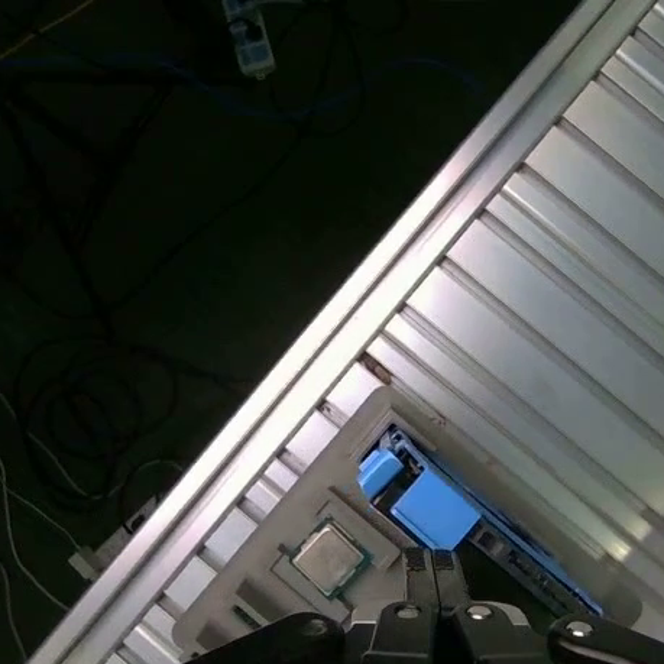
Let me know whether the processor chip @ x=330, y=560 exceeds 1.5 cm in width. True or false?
True.
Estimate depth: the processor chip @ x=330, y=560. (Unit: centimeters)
33.8
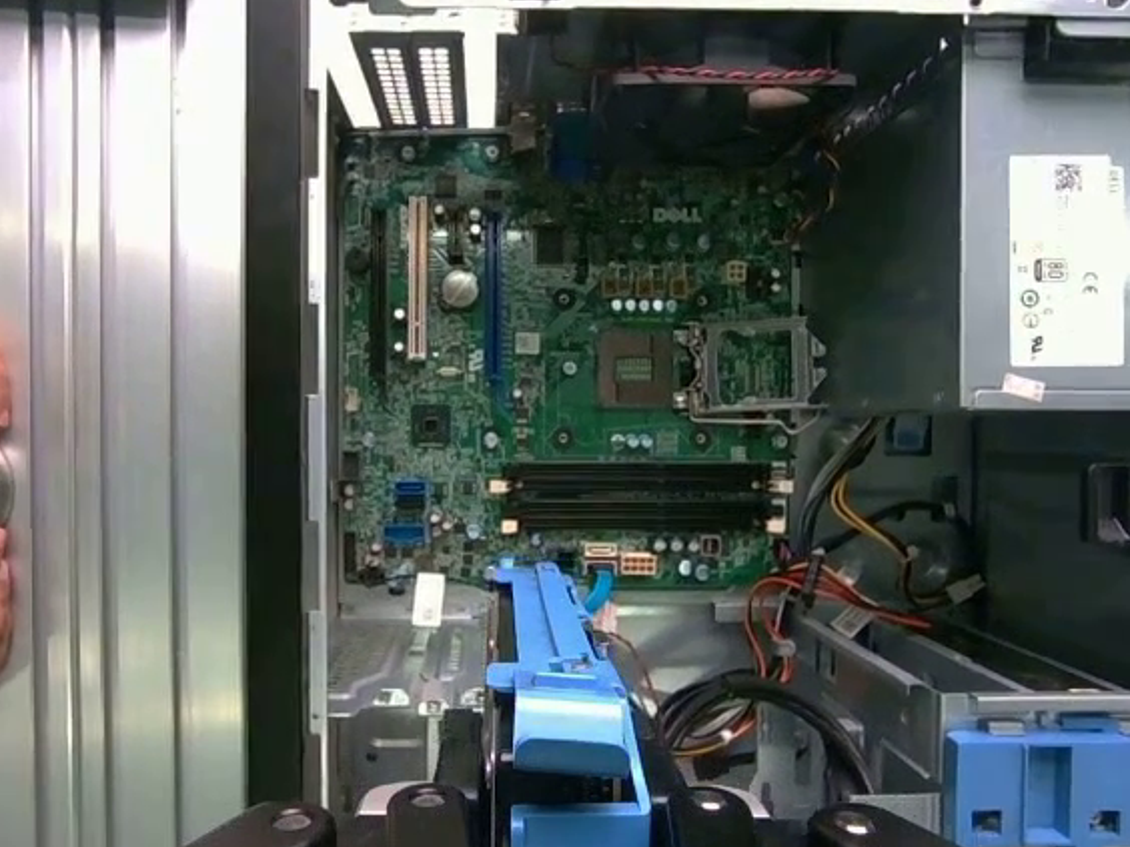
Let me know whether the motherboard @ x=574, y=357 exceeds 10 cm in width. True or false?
True.
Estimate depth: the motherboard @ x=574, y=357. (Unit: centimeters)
43.0
